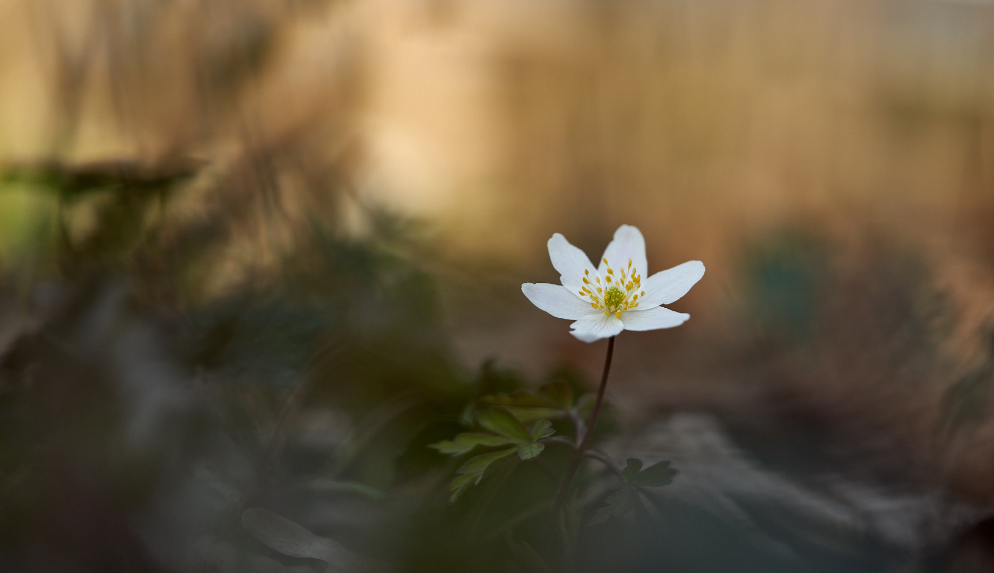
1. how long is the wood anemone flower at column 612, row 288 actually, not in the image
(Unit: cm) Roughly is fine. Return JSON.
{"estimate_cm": 3}
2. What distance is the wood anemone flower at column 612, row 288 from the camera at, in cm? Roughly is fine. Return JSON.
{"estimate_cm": 13}
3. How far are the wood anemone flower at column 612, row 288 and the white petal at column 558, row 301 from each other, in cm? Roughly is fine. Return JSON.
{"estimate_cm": 1}
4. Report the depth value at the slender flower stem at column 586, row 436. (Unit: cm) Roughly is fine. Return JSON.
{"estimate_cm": 11}
